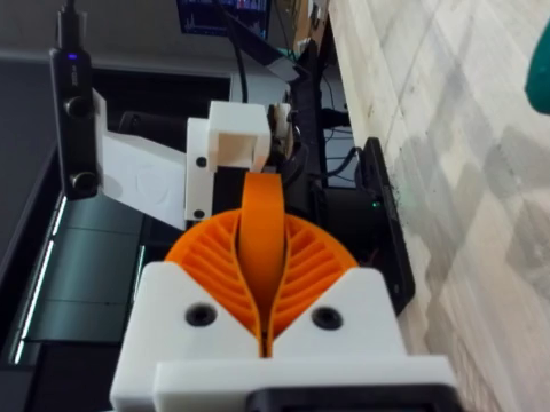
Of the point at (291, 342) and the point at (222, 198), the shallower in depth is the point at (291, 342).
The camera is separated from the point at (330, 311) by 11.6 cm.
The point at (304, 337) has a depth from the camera of 10.8 cm.
In camera coordinates, the point at (151, 355) has a depth of 10.1 cm.
The point at (387, 321) sits 11.6 cm from the camera.
Measured from the camera, the point at (319, 310) is 11.6 cm away.
